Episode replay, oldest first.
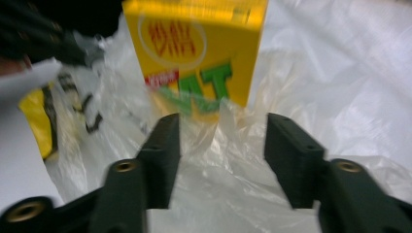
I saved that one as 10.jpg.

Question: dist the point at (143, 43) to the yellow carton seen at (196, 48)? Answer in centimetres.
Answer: about 2.8cm

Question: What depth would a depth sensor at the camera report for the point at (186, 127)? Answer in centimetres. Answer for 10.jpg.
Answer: about 15.7cm

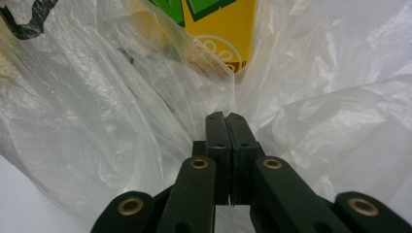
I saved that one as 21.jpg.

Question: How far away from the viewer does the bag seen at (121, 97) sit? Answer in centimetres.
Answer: about 11.2cm

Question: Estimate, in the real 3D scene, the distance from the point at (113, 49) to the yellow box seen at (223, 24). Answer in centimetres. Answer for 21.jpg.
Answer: about 6.5cm

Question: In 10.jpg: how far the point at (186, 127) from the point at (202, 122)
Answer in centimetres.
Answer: about 1.4cm

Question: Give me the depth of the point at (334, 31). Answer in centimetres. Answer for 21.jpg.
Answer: about 13.3cm

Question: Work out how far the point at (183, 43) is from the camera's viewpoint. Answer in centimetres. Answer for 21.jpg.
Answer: about 11.5cm

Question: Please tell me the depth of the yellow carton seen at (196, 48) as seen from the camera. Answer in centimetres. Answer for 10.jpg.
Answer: about 10.3cm

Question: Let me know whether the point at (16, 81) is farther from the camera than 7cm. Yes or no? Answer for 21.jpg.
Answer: yes

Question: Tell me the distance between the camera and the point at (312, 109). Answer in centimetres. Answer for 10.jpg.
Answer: about 18.6cm

